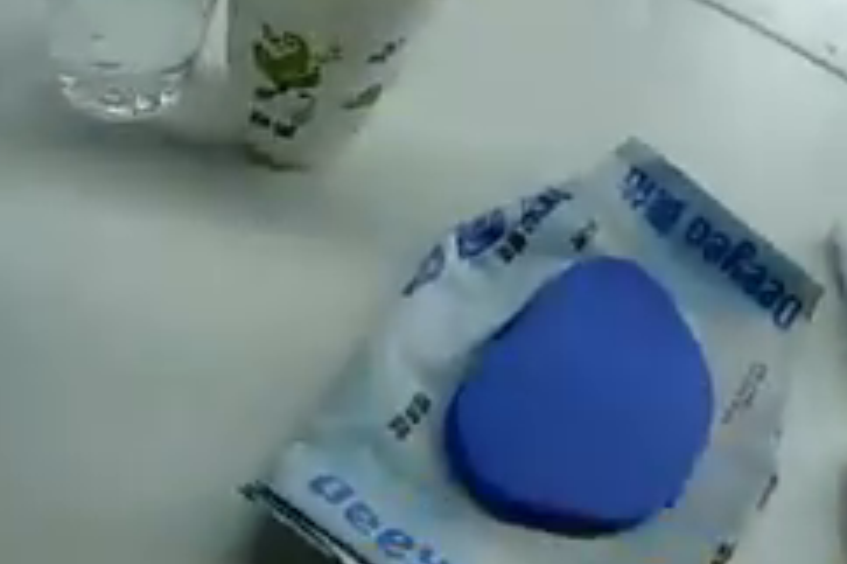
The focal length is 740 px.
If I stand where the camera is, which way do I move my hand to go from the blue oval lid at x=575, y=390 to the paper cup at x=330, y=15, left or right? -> left
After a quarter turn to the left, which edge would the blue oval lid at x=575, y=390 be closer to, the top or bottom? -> top
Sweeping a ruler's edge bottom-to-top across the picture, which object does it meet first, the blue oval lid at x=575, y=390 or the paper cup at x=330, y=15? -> the blue oval lid
